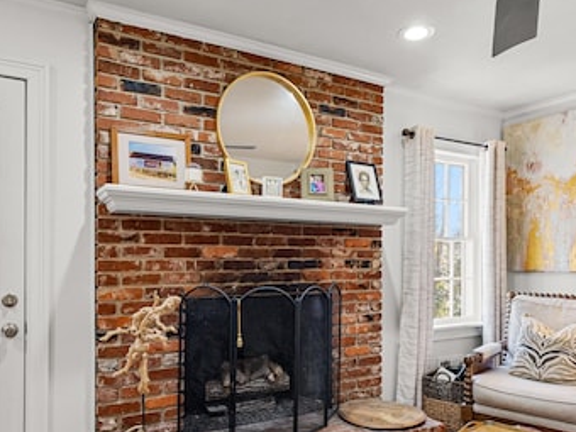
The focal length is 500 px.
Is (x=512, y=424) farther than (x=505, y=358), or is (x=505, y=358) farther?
(x=505, y=358)

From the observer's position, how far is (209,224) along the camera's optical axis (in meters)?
2.84

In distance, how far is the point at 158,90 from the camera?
2.75 metres

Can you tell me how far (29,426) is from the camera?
233cm

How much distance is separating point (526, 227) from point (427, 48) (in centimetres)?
181

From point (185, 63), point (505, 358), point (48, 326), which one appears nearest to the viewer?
point (48, 326)

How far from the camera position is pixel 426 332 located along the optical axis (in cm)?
351

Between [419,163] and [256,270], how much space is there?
1491 millimetres

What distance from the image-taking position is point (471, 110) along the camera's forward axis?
4.17 metres

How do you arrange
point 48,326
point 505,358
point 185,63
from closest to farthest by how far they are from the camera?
point 48,326 < point 185,63 < point 505,358

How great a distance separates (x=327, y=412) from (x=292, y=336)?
0.50 m

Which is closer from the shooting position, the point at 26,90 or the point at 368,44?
the point at 26,90

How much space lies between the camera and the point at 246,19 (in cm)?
274

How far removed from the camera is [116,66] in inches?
104

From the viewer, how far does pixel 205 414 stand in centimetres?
270

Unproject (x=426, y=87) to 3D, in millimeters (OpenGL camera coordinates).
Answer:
(1008, 921, -3747)

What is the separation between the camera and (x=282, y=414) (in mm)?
2848

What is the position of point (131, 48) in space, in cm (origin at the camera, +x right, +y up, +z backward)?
(-81, 85, -269)

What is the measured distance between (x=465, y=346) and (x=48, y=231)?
3160 mm

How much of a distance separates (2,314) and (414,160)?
9.07 feet

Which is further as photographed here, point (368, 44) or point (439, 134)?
point (439, 134)

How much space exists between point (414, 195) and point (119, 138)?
2.08m

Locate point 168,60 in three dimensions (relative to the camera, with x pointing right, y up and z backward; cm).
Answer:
(-64, 83, -280)
